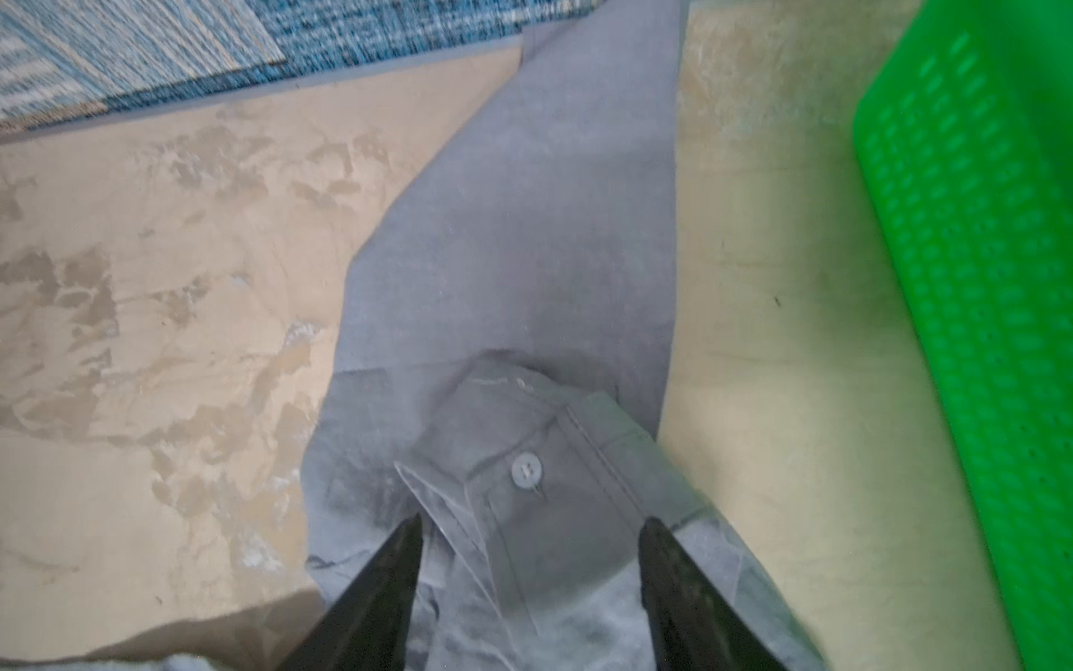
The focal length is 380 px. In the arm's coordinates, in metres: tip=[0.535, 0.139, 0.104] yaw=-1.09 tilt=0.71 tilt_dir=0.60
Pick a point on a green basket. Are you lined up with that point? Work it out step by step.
Green basket: pixel (963, 124)
Where the gripper would land, going straight down: (545, 493)
Gap right in the picture ≈ 0.144 m
Gap up in the picture ≈ 0.118 m
Picture right, in the arm's axes = (cos(yaw), sin(yaw)) = (cos(-1.09), sin(-1.09)) = (0.462, -0.887)
Picture up, in the arm's axes = (-sin(yaw), cos(yaw)) = (0.887, 0.462)
Move = gap right × picture right + gap up × picture up = 0.144 × (0.462, -0.887) + 0.118 × (0.887, 0.462) = (0.171, -0.073) m
New position = tip + move = (0.535, 0.139) + (0.171, -0.073) = (0.706, 0.066) m
Distance to move = √(0.171² + (-0.073)²) = 0.186 m
Lined up (within 0.02 m)? 0.186 ≥ 0.02, so no
